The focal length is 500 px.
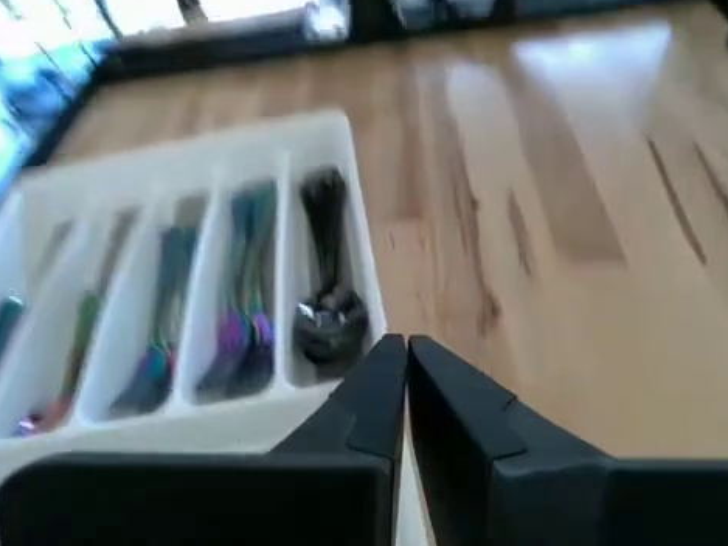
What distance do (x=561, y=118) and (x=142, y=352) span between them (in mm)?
438

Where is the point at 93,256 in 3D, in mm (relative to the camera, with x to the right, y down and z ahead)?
(-237, -14, 432)

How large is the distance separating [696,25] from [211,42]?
619 millimetres

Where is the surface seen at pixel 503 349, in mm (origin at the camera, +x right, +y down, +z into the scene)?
(93, 51, 337)

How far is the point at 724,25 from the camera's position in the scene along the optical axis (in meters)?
0.581

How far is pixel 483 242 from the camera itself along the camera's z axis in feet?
1.330

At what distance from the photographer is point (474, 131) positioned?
50.9 centimetres

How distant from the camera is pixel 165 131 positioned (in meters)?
0.593

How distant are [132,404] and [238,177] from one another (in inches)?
9.63

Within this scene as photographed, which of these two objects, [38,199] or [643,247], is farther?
[38,199]

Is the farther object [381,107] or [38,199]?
[381,107]

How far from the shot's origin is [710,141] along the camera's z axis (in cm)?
44.9

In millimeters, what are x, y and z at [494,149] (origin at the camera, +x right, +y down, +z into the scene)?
(124, -117, 483)

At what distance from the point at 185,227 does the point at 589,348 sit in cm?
34.3

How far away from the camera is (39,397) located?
0.344 m

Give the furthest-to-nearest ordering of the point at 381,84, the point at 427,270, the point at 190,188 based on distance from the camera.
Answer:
the point at 381,84
the point at 190,188
the point at 427,270

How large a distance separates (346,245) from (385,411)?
1.181 feet

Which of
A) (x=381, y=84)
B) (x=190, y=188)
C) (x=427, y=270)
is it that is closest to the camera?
(x=427, y=270)

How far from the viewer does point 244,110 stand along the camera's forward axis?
599 millimetres

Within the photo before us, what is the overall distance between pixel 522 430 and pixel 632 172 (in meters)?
0.439

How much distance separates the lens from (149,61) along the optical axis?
70.4cm

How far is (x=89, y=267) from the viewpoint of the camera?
42.3cm

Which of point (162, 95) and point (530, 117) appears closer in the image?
point (530, 117)
